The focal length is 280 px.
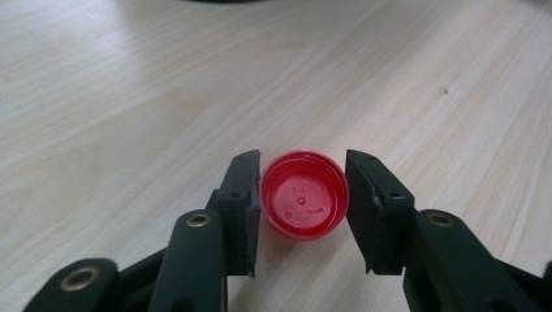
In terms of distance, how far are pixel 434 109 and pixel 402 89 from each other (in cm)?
2.2

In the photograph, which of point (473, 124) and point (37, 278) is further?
point (473, 124)

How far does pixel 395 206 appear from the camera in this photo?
0.073 m

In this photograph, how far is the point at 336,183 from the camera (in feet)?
0.308

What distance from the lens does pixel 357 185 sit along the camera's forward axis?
90mm

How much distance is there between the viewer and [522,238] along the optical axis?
135mm

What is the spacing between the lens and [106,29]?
171 millimetres

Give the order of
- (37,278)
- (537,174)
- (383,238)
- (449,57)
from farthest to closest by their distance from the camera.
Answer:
1. (449,57)
2. (537,174)
3. (37,278)
4. (383,238)

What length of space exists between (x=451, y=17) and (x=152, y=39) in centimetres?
22.7

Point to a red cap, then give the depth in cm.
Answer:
(302,194), 9.5 cm

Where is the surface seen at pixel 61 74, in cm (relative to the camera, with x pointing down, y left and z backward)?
(-4.4, 11.5, -15.0)

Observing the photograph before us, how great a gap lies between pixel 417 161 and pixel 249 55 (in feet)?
0.379

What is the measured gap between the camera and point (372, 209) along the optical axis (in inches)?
3.08

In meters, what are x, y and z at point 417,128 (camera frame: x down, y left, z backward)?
(-0.016, -0.081, -0.162)

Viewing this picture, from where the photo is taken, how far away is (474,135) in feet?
0.539

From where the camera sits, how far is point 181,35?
0.176 meters

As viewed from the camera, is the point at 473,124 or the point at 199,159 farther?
the point at 473,124

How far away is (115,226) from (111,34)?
12.1 cm
